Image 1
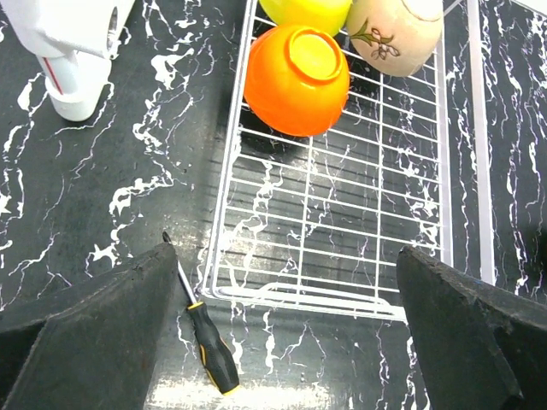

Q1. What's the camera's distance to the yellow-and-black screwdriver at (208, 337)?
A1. 13.0 inches.

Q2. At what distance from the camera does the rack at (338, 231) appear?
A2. 16.4 inches.

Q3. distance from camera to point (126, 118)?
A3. 14.6 inches.

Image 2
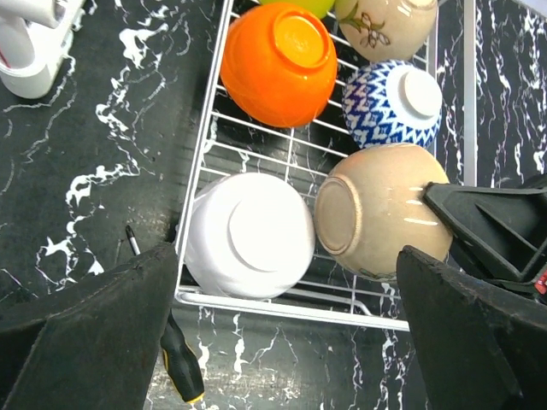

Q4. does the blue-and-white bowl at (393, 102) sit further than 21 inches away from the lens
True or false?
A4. False.

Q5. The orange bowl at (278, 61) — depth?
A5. 11.9 inches.

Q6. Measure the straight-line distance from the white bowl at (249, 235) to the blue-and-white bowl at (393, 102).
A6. 7.7 inches.

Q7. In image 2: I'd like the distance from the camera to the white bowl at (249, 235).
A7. 10.4 inches.

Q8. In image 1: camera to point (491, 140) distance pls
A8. 21.1 inches.

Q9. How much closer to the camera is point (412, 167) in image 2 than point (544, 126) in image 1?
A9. 13.1 inches.

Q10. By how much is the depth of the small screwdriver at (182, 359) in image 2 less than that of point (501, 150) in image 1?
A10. 9.3 inches.

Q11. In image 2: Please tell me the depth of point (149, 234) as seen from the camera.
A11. 13.1 inches.

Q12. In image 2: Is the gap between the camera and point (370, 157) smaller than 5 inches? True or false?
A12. False.

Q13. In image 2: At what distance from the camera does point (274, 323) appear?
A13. 14.2 inches.

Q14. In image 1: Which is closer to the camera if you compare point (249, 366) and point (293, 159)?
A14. Point (249, 366).

